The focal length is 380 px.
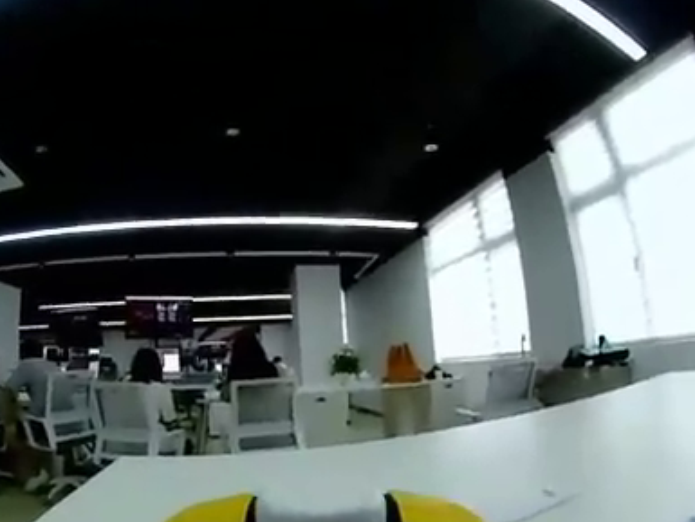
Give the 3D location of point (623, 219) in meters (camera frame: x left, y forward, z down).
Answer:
(-2.024, 2.274, -0.389)

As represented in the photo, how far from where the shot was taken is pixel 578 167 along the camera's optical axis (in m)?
2.721

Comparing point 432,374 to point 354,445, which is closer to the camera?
point 354,445

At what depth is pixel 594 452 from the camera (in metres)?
0.546

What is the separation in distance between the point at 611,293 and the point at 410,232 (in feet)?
10.774

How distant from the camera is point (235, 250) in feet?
17.482

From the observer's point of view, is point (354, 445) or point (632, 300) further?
point (632, 300)

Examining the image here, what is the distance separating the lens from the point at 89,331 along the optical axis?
291.9 centimetres

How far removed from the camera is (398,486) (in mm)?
544

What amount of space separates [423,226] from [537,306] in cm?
237.6

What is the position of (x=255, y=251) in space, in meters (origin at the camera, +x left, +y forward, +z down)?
(1.325, 5.440, -0.145)

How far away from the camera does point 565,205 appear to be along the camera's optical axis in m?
2.846

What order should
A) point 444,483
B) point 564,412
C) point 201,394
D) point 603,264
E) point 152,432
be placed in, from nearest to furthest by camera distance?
point 444,483
point 564,412
point 152,432
point 603,264
point 201,394

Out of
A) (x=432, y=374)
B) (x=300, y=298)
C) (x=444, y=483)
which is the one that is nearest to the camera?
(x=444, y=483)

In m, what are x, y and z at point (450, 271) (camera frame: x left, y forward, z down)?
(-1.298, 4.730, 0.116)

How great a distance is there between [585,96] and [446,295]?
9.919 feet

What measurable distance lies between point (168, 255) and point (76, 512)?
4.954 m

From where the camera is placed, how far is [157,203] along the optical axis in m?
3.695

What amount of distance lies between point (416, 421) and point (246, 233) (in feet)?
10.557

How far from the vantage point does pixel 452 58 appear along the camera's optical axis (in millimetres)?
2298

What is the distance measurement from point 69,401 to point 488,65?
154.41 inches

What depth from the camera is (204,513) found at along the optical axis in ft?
0.261

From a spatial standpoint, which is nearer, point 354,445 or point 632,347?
point 354,445
